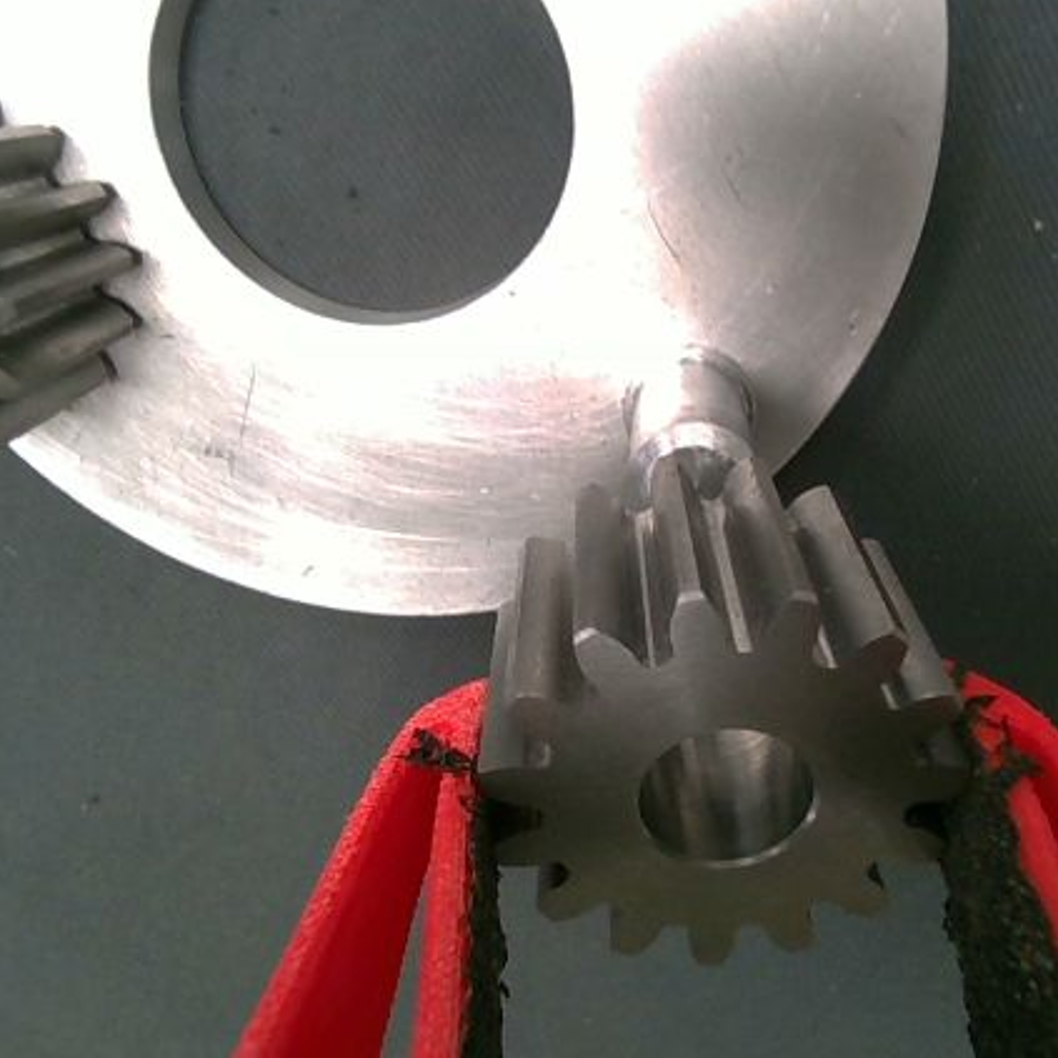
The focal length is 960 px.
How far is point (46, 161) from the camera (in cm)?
11.3
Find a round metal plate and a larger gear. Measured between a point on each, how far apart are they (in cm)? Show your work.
Round metal plate: at (356, 458), depth ≈ 13.0 cm
Larger gear: at (724, 706), depth ≈ 7.6 cm
Difference in the image plane ≈ 4.9 cm
Depth difference = 13.0 − 7.6 = 5.4 cm
Total distance = √(difference in the image plane² + depth difference²) = √(4.9² + 5.4²) = 7.3 cm
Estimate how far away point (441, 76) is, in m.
0.118
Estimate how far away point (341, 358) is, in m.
0.125
